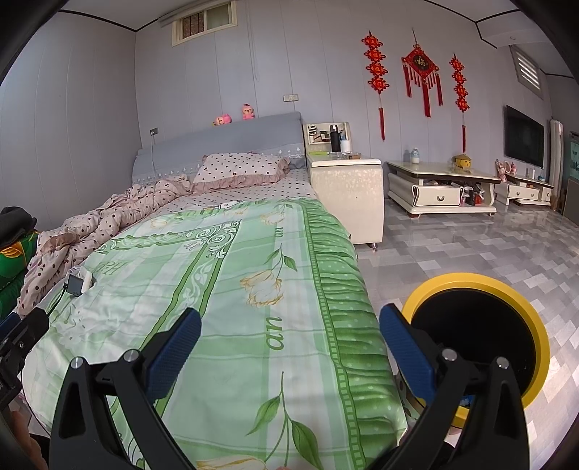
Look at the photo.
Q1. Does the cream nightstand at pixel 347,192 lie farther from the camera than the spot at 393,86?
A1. No

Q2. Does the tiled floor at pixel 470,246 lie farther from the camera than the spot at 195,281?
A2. Yes

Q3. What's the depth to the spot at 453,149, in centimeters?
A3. About 206.4 centimeters

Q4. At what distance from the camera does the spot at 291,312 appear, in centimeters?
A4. About 33.4 centimeters

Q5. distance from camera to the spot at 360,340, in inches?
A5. About 11.0 inches

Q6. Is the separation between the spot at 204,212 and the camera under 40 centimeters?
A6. No

